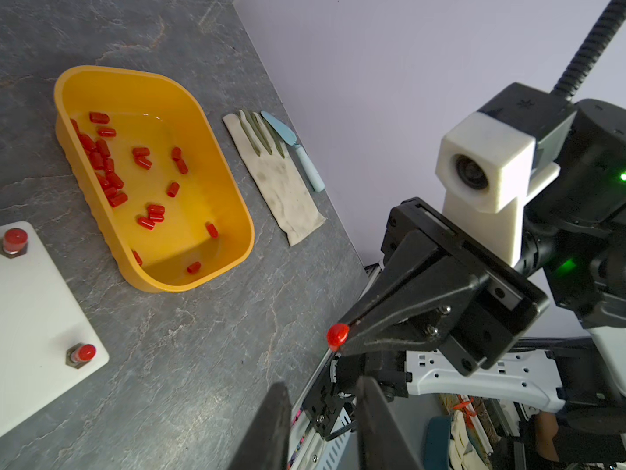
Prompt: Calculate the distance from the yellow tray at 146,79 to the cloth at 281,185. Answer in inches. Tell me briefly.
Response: It comes to 10.5 inches.

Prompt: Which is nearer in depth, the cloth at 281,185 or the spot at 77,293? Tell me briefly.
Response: The spot at 77,293.

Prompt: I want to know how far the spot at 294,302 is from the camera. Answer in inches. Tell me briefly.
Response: I'd say 20.6 inches.

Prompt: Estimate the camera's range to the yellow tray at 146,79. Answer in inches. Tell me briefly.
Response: Roughly 14.2 inches from the viewpoint.

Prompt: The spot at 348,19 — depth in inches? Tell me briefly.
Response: Its depth is about 23.7 inches.

